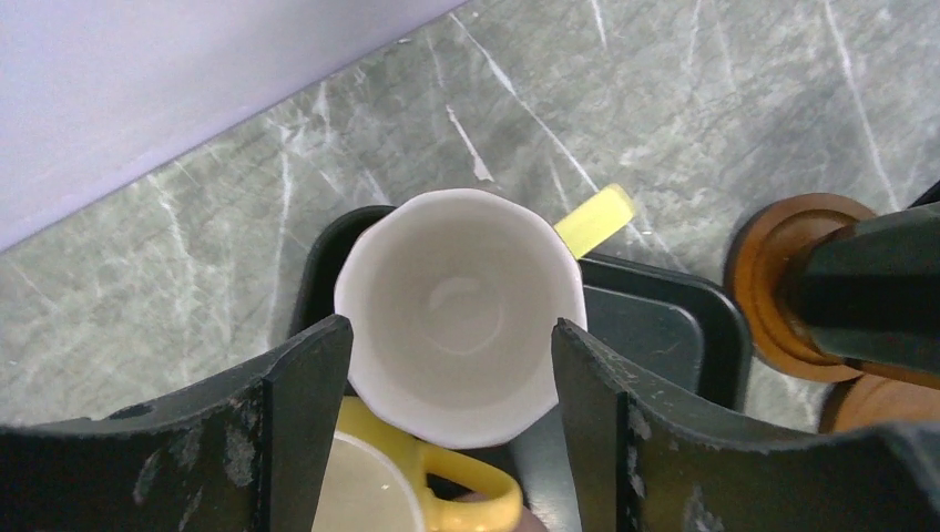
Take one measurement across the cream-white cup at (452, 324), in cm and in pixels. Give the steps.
True span ≈ 8.1 cm
Opposite edges: (412, 432), (501, 198)
Span in the image = √((501 - 412)² + (432 - 198)²) = 250 px
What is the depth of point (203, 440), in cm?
6.8
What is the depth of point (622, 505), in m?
0.083
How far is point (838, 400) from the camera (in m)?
0.274
